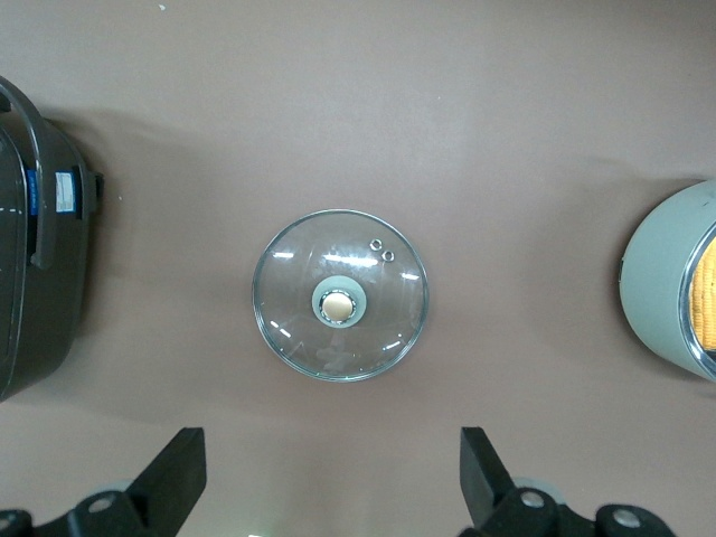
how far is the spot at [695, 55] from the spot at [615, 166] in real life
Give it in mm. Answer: 157
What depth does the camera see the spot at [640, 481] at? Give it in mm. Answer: 636
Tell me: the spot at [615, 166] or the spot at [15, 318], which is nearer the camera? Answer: spot at [15, 318]
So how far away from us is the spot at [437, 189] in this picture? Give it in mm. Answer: 568
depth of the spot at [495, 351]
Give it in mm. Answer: 605
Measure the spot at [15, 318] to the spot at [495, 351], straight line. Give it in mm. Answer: 581
